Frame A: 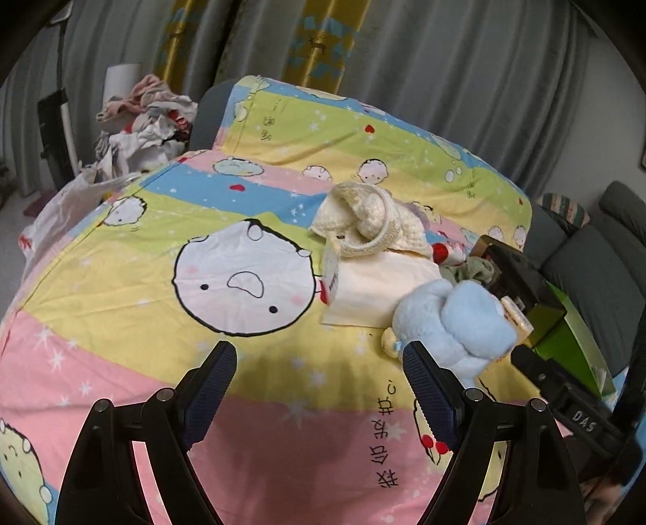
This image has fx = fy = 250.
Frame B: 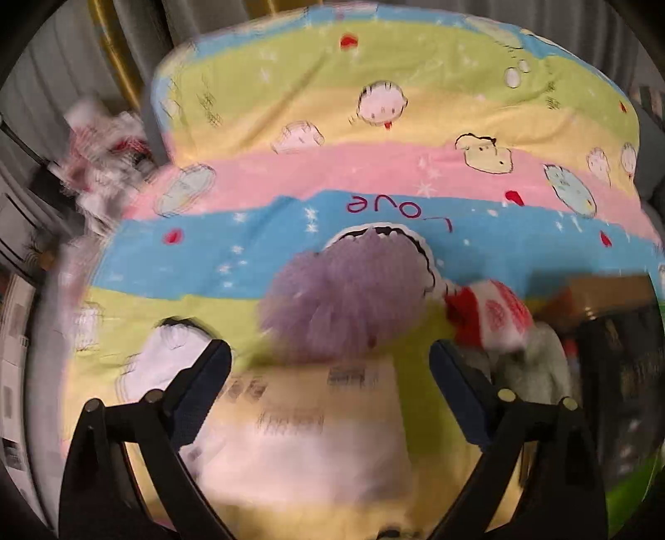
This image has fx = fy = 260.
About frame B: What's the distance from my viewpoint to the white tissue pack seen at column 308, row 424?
11.4 cm.
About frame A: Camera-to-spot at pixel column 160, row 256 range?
21.7 cm.
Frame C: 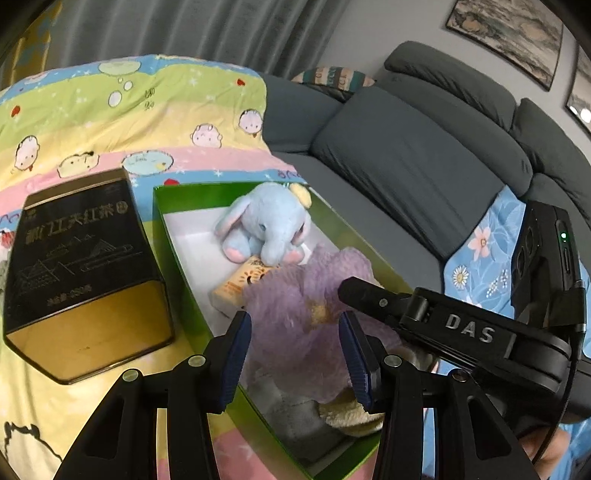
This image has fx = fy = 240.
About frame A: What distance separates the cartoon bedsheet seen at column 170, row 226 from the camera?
25.4 cm.
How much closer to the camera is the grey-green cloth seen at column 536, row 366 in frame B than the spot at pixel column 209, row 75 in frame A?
57.4 cm.
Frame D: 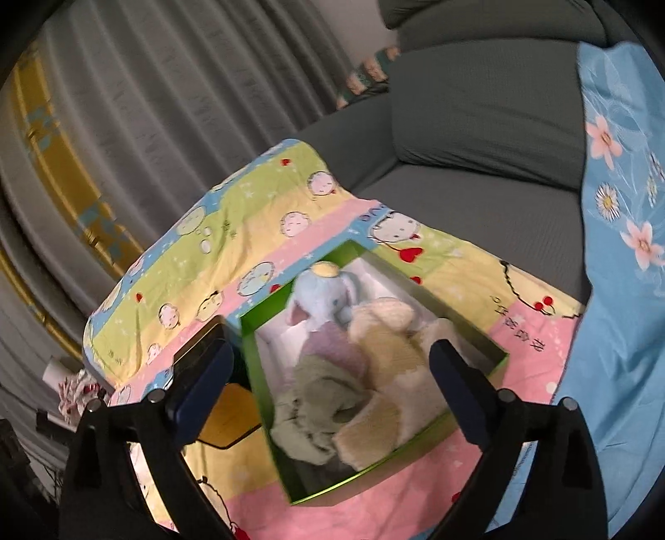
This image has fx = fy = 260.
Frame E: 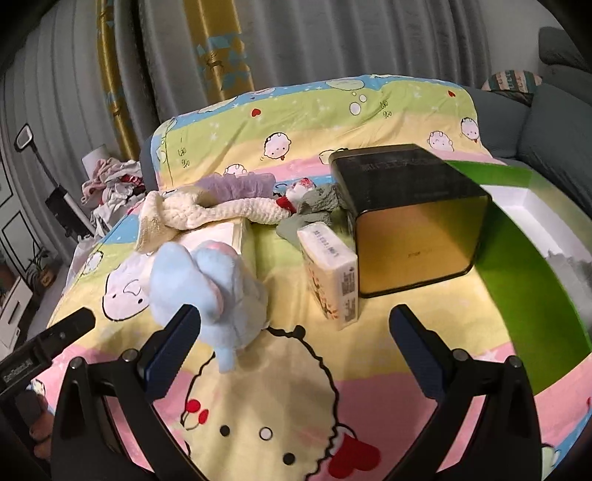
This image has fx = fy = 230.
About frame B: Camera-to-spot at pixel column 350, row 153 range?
30.0 cm.
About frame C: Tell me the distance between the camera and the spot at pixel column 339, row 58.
100.7 cm.
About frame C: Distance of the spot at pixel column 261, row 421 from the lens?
8.7 cm.
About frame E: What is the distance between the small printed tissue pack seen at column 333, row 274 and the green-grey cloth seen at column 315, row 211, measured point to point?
10.5 cm.
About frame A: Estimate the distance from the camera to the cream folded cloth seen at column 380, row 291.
20.8 cm.
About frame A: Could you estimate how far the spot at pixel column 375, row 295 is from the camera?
20.7 cm.
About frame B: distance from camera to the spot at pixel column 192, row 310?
21.1 cm.
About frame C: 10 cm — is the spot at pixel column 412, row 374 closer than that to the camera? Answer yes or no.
Yes.
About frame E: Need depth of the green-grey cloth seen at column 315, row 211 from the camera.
23.2 cm.
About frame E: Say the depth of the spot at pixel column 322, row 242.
15.7 cm.
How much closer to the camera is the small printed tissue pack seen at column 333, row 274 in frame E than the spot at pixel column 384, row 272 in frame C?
10.7 cm.
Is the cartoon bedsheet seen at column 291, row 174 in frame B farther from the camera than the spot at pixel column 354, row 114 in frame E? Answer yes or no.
No.
